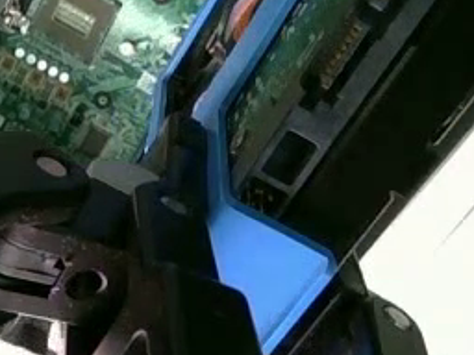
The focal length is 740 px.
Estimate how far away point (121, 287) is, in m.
0.113
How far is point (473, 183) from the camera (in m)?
0.503
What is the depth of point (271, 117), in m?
0.137
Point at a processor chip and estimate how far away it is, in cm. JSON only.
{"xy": [74, 13], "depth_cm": 42.8}
